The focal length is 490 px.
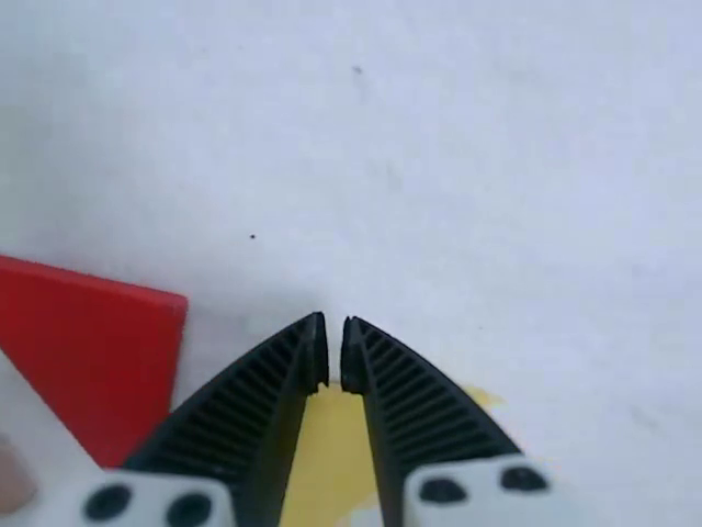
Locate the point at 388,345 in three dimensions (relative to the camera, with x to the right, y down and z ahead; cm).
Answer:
(0.6, 1.9, 11.7)

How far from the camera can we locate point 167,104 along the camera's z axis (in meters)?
0.128

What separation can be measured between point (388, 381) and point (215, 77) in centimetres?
8.7

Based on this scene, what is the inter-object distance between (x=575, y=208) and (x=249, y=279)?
9.0 cm

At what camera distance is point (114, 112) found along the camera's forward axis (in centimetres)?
12.9

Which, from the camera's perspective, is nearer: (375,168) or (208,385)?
(208,385)

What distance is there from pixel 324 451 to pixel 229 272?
6.1cm

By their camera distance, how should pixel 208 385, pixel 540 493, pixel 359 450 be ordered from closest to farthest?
1. pixel 540 493
2. pixel 208 385
3. pixel 359 450

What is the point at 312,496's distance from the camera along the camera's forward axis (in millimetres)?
154

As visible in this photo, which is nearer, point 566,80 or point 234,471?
point 234,471

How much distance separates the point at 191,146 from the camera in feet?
0.429

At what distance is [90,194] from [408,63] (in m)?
0.091

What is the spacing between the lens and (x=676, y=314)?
0.135 m

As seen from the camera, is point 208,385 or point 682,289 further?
point 682,289

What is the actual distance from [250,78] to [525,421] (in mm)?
121

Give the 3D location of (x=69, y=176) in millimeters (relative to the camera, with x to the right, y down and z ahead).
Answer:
(-79, -24, 134)

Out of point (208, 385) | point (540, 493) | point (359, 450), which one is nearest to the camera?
point (540, 493)

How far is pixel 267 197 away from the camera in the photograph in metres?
0.133

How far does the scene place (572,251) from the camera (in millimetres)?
133

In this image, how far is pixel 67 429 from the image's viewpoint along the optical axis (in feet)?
0.460

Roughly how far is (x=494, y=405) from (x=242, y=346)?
0.246 ft

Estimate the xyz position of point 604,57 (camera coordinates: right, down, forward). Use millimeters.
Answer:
(59, -50, 121)

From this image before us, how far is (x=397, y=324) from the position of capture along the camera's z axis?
0.458 feet
